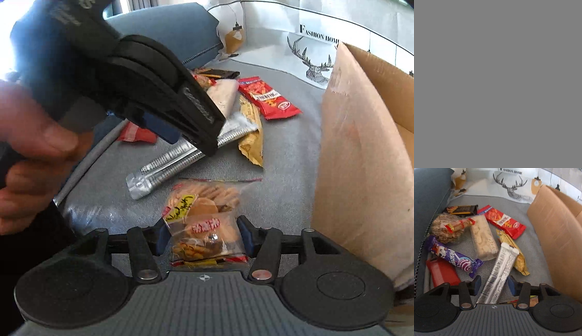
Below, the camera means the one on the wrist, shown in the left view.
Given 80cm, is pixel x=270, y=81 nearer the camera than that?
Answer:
yes
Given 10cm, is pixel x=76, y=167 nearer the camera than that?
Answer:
no
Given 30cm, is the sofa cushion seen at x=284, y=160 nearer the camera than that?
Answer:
yes
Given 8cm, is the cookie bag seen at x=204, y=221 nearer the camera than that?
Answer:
no
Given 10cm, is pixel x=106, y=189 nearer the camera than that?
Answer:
no
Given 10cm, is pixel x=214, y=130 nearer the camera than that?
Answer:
no
